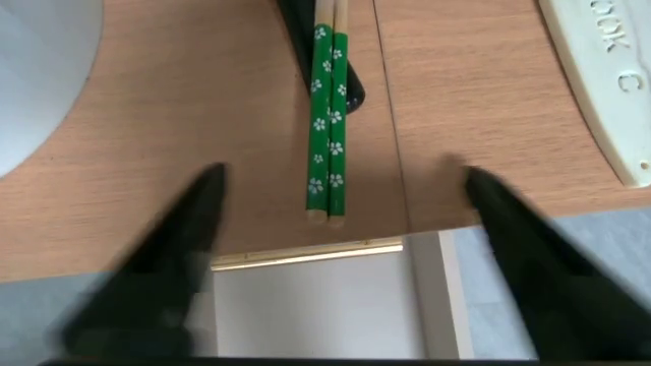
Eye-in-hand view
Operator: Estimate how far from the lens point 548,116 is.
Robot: Approximately 15.2 cm
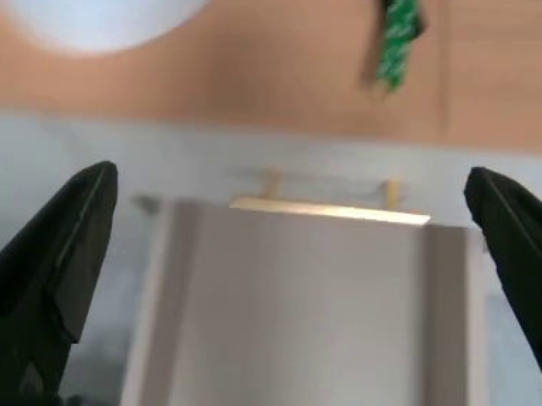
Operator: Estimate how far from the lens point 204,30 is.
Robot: Approximately 26.0 cm
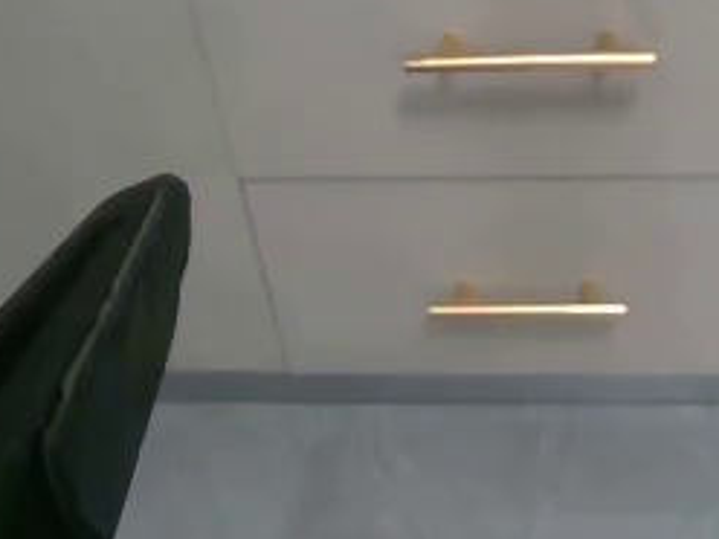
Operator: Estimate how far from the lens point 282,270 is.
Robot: Approximately 70.4 cm
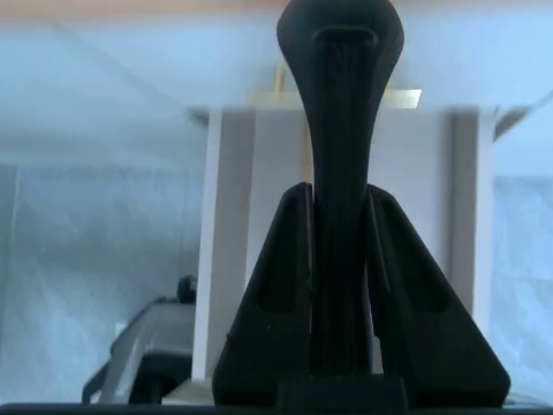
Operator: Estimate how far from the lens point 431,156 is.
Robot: Approximately 55.9 cm
